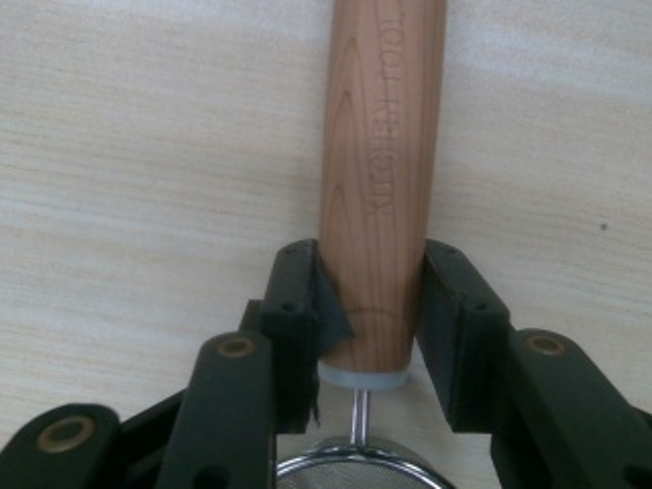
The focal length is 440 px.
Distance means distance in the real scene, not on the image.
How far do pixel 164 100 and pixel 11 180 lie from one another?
47 millimetres

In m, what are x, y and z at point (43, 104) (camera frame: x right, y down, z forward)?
(-0.072, -0.036, 0.112)

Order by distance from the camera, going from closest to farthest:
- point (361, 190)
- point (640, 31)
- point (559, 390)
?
1. point (559, 390)
2. point (361, 190)
3. point (640, 31)

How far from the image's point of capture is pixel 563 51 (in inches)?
4.23

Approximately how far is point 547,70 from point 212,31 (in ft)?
0.270

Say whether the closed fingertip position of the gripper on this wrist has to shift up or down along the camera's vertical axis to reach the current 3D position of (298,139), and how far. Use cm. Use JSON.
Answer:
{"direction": "up", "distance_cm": 3.3}

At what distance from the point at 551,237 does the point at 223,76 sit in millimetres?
96

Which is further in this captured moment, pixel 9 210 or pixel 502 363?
pixel 9 210

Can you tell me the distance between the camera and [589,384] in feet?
0.203

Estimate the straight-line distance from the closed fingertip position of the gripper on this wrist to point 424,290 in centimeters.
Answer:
2.4

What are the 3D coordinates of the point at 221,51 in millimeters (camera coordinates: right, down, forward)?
(-26, -47, 108)

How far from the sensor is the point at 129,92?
0.364 ft

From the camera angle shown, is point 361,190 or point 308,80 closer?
point 361,190

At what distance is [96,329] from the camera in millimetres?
128

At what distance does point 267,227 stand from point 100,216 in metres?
0.045

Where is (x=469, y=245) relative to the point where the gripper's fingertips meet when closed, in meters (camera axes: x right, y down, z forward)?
(0.030, -0.006, 0.008)

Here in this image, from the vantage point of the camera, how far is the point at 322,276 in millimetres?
90

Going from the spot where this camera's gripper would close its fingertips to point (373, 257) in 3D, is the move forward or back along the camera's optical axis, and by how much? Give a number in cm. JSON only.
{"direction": "back", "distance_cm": 2.6}

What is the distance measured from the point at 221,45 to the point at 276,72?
15 millimetres

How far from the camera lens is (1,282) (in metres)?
0.124

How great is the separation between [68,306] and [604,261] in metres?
0.151

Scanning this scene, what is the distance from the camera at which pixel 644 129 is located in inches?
4.41

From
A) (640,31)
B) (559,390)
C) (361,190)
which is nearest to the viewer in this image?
(559,390)

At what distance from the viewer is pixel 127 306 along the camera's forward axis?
0.413 ft

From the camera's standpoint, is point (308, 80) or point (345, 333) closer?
point (345, 333)

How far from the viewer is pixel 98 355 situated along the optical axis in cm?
13.0

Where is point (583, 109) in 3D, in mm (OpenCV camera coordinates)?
(65, -34, 111)
